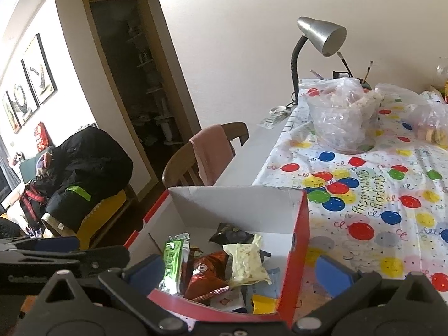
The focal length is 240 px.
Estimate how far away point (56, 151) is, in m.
1.432
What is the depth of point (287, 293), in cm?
26.6
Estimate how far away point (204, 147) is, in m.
0.875
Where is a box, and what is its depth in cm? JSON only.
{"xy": [270, 211], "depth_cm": 41.2}
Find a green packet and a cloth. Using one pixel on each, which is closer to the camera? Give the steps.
Green packet: at (177, 248), depth ≈ 37.6 cm
Cloth: at (210, 143), depth ≈ 88.4 cm
Compare the depths: 37.6 < 88.4
Closer to the camera: green packet
